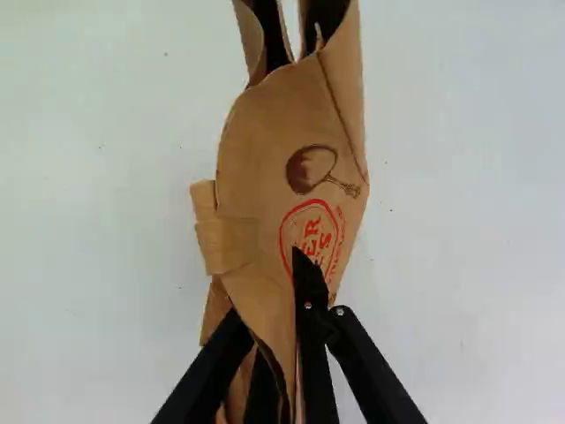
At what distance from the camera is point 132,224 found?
1.797 feet

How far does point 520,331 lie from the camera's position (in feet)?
1.762

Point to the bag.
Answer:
(264, 168)

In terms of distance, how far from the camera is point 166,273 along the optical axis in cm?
54.3

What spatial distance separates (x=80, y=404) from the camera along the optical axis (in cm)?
52.7

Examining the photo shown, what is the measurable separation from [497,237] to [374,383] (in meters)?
0.690

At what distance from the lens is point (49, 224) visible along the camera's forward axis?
54.6 centimetres

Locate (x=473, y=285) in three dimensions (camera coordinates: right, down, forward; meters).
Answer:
(0.480, 0.173, 0.542)

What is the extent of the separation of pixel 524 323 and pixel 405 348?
334mm

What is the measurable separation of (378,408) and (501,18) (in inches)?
39.51

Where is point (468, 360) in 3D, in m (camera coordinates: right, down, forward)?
(0.465, 0.369, 0.534)

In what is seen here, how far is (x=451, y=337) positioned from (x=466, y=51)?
2.550 feet

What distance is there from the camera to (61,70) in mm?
563

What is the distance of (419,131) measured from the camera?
558mm

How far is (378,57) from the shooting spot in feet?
1.856
